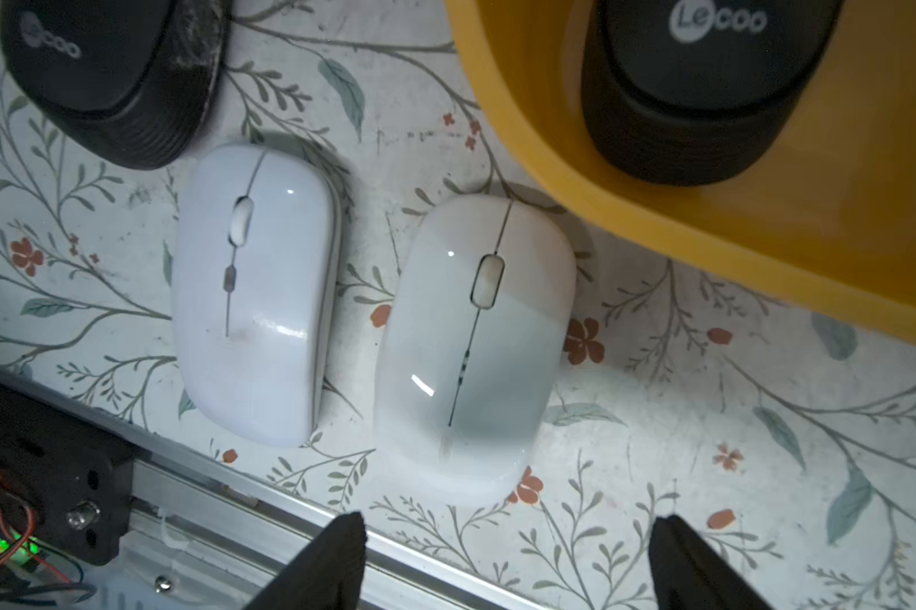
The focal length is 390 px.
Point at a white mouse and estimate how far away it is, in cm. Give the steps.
Location: (258, 233)
Opposite edges: (237, 434), (268, 149)
Apparent span = √((268 - 237)² + (434 - 149)²) = 287 px
Real span ≈ 10.6 cm
Depth = focal length × real span / apparent span = 390 × 10.6 / 287 = 14.4 cm
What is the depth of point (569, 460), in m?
0.159
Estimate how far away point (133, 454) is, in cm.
19.4
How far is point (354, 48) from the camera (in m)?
0.135
